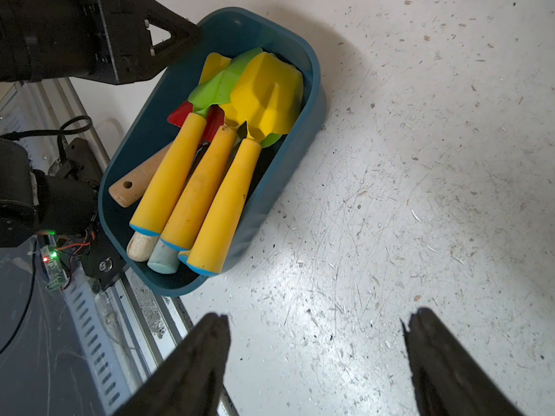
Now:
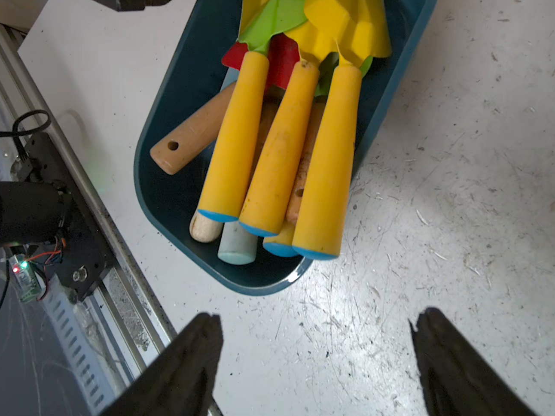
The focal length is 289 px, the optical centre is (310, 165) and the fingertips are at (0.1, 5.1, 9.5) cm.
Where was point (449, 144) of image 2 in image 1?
[439, 155]
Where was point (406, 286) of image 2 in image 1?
[402, 275]
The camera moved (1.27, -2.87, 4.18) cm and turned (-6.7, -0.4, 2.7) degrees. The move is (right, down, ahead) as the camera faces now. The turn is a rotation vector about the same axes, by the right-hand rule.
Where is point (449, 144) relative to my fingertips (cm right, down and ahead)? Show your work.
Same point in image 1: (439, 155)
Lens distortion: small
Without the rotation = (439, 155) rotated by (6.7, 0.4, -2.7) degrees = (442, 115)
Shift in y = 115 − 144 = -29 px
Pixels from centre = 115 − 165 = -50 px
Depth = (focal length × move down − pixels from centre × move ahead) / shift = (289 × (-2.87) − (-50) × 4.18) / (-29) = (-829.43 − (-209)) / (-29) = -620.43 / (-29) = 21.4 cm
Right of the camera ≈ 10.3 cm
Down from the camera ≈ -1.4 cm
From the fingertips = (right, down, depth) − fingertips = (10.3, -1.4, 21.4) − (0.1, 5.1, 9.5) = (10.2, -6.5, 11.9) cm
If I closed now, would that point be between the fingertips? no
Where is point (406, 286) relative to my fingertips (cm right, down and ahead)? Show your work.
Same point in image 1: (402, 275)
Lens distortion: small
Without the rotation = (402, 275) rotated by (6.7, 0.4, -2.7) degrees = (405, 234)
Shift in y = 234 − 286 = -52 px
Pixels from centre = 234 − 165 = 69 px
Depth = (focal length × move down − pixels from centre × move ahead) / shift = (289 × (-2.87) − 69 × 4.18) / (-52) = (-829.43 − 288.42) / (-52) = -1117.85 / (-52) = 21.5 cm
Right of the camera ≈ 7.1 cm
Down from the camera ≈ 8.4 cm
From the fingertips = (right, down, depth) − fingertips = (7.1, 8.4, 21.5) − (0.1, 5.1, 9.5) = (7.0, 3.3, 12.0) cm
If I closed now, would that point be between the fingertips? no
